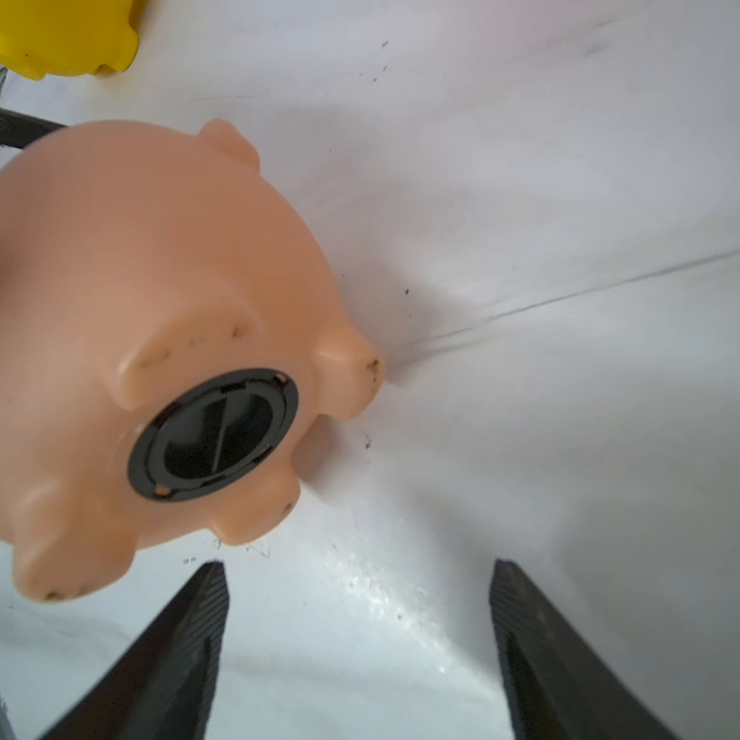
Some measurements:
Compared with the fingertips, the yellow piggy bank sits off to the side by 0.183 m left.
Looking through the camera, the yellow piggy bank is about 0.241 m away.
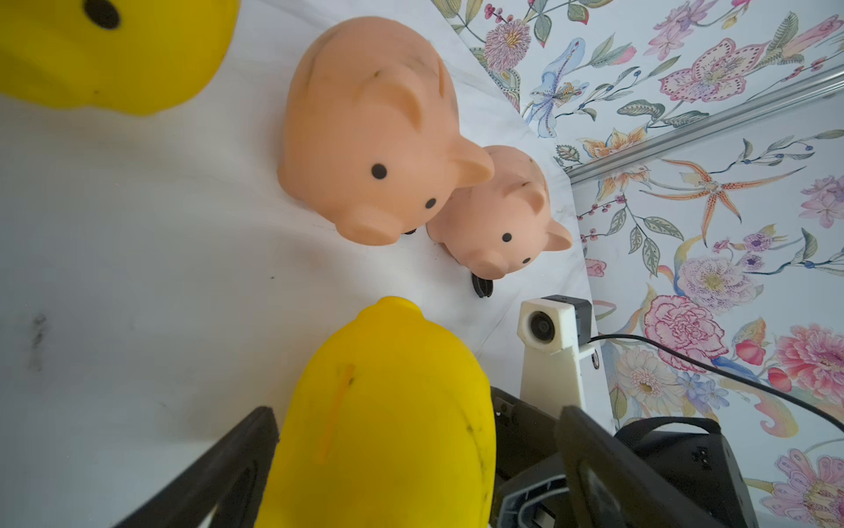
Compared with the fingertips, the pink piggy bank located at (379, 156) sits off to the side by 0.018 m left.
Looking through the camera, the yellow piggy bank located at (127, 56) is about 0.092 m away.
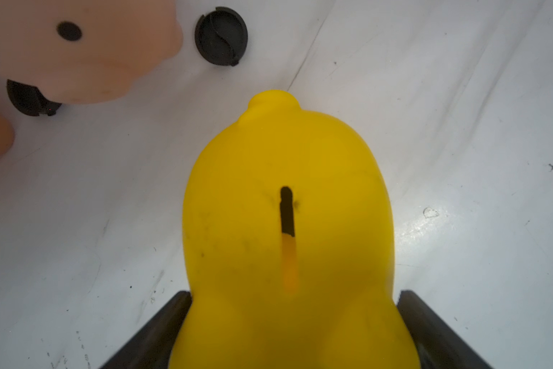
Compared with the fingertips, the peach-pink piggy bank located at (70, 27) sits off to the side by 0.090 m left.
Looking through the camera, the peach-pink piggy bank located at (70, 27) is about 0.095 m away.
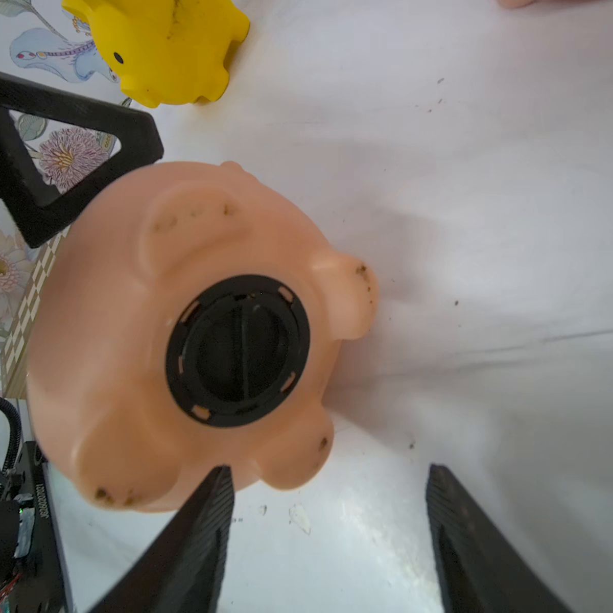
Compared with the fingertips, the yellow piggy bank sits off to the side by 0.119 m left.
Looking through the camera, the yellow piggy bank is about 0.244 m away.
